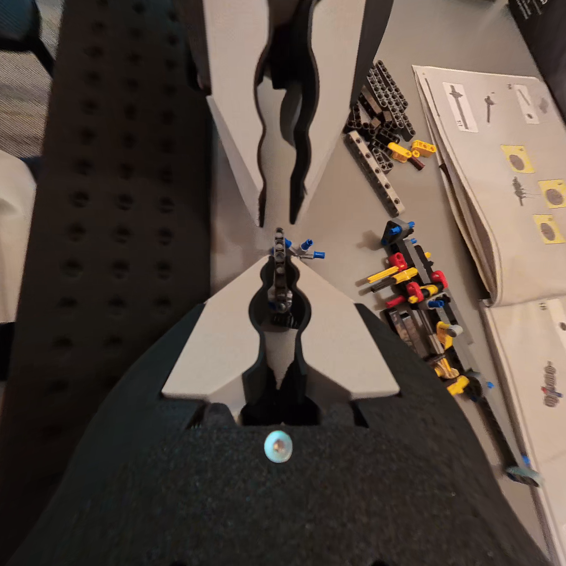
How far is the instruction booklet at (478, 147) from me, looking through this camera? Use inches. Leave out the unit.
9.7
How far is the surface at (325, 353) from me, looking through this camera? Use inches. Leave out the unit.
2.9
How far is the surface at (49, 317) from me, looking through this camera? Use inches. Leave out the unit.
5.0
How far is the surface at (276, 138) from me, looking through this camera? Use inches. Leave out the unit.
8.0
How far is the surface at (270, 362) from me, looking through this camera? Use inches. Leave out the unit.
6.6
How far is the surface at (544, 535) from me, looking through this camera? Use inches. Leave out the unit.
7.5
